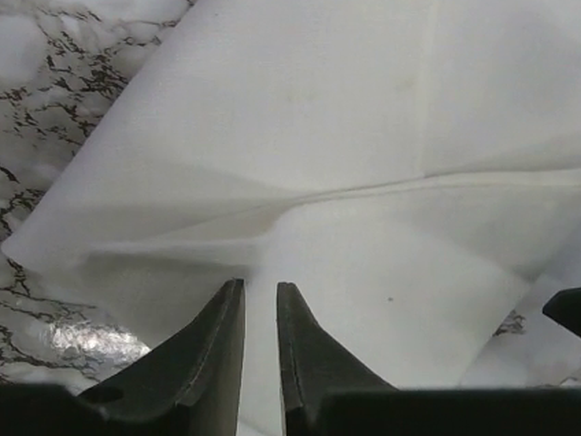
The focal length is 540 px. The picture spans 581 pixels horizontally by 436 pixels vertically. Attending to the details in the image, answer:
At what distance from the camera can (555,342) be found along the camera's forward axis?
1.115 feet

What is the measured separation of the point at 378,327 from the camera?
24.9 centimetres

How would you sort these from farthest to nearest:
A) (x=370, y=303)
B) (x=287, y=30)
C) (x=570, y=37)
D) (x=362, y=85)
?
(x=570, y=37)
(x=370, y=303)
(x=362, y=85)
(x=287, y=30)

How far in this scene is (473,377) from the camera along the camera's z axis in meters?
0.301

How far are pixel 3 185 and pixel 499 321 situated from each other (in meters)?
0.251

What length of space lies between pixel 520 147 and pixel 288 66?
14.0cm

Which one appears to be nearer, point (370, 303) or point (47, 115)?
point (47, 115)

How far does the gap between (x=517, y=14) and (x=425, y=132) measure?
2.98 inches

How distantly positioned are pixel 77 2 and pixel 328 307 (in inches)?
5.88

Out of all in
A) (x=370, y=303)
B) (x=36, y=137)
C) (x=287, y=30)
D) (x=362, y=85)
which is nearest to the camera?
(x=36, y=137)

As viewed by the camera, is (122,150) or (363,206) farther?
(363,206)

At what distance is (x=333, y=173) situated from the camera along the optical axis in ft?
0.705

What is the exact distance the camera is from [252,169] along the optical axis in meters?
0.195

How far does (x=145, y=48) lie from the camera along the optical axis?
0.554ft

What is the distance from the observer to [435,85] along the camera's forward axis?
0.758 feet

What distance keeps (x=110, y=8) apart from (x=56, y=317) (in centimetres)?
9.8

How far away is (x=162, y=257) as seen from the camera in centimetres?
18.5

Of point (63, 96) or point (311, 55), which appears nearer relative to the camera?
point (63, 96)

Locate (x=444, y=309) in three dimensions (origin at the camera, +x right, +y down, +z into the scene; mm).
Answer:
(77, 45, 267)

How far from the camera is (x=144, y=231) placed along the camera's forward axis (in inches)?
7.01

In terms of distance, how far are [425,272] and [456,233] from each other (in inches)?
0.96

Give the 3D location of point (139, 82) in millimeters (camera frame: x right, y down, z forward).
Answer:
(-47, -42, 166)

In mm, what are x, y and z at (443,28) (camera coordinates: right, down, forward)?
(64, -79, 226)
